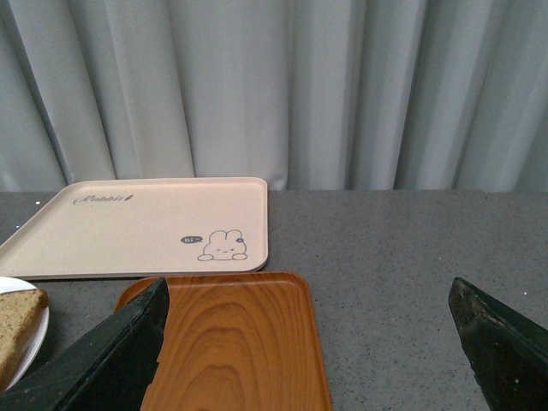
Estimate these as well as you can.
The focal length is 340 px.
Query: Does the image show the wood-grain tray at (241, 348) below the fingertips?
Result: yes
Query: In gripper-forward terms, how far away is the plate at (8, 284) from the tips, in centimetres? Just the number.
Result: 22.1
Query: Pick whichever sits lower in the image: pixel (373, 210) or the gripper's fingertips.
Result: the gripper's fingertips
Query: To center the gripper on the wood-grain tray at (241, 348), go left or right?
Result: left
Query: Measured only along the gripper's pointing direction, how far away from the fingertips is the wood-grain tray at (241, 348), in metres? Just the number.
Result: 0.153
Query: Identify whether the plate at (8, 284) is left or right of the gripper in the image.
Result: left
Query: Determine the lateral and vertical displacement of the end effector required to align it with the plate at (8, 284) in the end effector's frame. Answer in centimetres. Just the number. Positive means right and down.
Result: [-31.9, 20.5]
